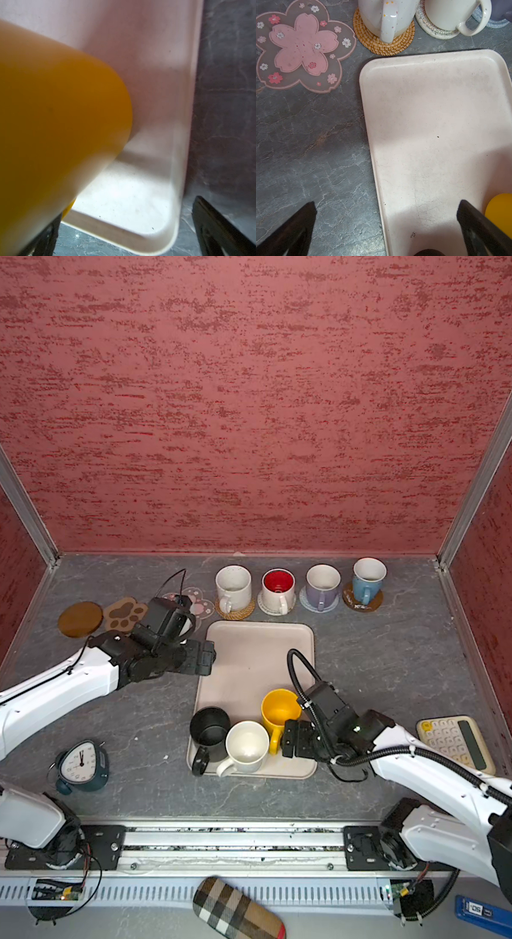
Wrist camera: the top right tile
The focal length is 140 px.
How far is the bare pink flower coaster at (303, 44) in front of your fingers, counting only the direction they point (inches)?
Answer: 7.7in
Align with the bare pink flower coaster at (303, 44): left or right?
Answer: left
